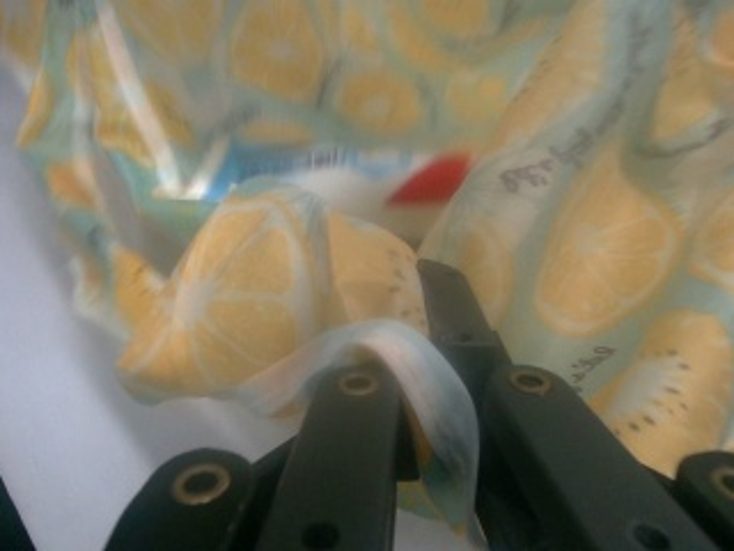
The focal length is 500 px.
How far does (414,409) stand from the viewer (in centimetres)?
7.3

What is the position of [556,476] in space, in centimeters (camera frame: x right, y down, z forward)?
(2.0, 2.1, 5.3)

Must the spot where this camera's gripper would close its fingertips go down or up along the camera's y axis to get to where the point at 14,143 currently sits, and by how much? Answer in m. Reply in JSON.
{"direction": "up", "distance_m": 0.075}

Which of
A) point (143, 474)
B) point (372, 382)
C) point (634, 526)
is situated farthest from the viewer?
point (143, 474)

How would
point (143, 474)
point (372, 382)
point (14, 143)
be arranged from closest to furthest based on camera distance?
point (372, 382) < point (143, 474) < point (14, 143)

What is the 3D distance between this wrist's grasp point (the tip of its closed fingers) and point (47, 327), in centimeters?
16.1

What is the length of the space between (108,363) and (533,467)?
0.178 meters

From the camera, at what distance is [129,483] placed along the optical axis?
16.7 cm

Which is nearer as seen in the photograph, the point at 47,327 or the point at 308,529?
the point at 308,529

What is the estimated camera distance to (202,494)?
55mm

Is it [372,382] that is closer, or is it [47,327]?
[372,382]

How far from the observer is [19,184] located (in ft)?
0.788

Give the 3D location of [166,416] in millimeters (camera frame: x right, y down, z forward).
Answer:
(-72, 51, 180)

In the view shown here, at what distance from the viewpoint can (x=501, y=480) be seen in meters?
0.067

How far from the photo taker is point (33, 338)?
195 mm

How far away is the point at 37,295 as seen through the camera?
20.6 cm

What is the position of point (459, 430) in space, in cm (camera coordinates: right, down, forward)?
(1.4, 2.2, 7.2)

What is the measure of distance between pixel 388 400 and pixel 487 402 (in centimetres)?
1.4

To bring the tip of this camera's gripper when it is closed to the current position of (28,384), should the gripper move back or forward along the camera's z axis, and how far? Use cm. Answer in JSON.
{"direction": "forward", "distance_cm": 7.2}

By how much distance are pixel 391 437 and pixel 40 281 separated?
0.206 m

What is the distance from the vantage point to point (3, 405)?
0.180 m

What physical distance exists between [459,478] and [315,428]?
0.084ft

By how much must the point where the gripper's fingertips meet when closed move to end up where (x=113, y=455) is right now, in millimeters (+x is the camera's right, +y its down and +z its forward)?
(-97, 56, 59)

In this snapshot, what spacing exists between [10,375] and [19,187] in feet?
0.335

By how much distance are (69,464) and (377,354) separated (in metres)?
0.149

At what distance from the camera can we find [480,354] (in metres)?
0.076
